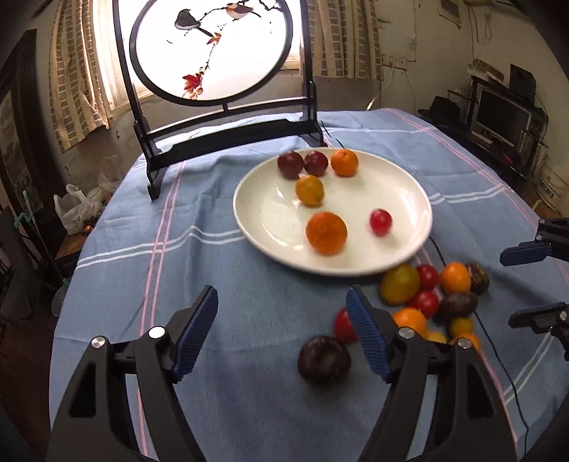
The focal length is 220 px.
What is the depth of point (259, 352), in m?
0.17
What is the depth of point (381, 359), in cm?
6.5
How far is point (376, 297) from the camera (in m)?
0.19
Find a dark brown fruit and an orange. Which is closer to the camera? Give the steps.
Dark brown fruit: at (324, 361), depth ≈ 14.1 cm
Orange: at (326, 231), depth ≈ 21.0 cm
Compare the depths: 14.1 < 21.0
Closer: dark brown fruit
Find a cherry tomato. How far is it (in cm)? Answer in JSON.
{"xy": [344, 332], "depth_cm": 15.7}
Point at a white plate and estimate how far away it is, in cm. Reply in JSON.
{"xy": [271, 217], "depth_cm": 28.0}
